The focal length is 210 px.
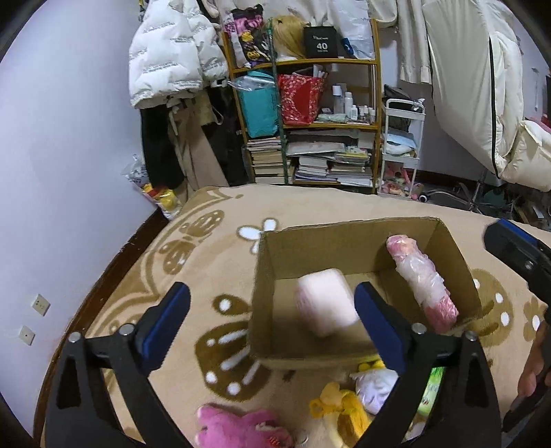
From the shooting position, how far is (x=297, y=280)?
0.312m

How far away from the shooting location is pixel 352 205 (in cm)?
44.2

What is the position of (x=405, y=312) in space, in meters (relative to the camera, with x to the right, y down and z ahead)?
(0.189, 0.125, 0.241)

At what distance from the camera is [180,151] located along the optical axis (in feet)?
3.182

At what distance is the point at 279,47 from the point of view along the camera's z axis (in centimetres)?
73.2

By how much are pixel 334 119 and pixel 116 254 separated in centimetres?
136.3

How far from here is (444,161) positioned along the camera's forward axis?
1016 mm

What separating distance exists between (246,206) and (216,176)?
0.699 m

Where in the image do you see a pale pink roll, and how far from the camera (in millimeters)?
[325, 304], 214 millimeters

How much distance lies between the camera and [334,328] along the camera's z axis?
0.209 meters

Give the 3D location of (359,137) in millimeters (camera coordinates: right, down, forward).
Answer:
(450, -449, 965)

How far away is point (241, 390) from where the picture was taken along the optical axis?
20.8 centimetres

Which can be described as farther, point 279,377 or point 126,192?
point 126,192

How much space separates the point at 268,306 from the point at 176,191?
100.0 centimetres

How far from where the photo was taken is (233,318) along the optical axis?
0.920ft

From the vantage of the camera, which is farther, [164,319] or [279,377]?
[279,377]

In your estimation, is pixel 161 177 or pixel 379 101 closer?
pixel 379 101

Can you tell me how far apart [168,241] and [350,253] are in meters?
0.390
